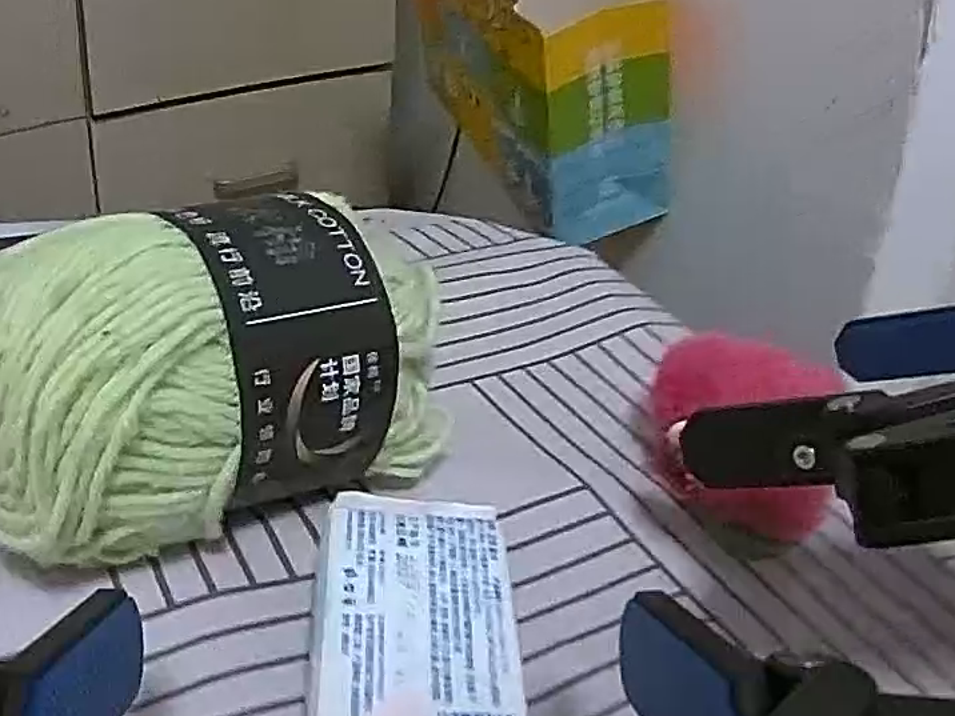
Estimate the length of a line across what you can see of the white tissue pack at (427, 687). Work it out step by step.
Actual size ~ 4.1 cm
Edges: (310, 684), (523, 691)
Apparent size = sqrt((523 - 310)**2 + (691 - 684)**2) = 213 px
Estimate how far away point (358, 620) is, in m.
0.197
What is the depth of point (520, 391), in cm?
31.1
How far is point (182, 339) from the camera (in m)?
0.198
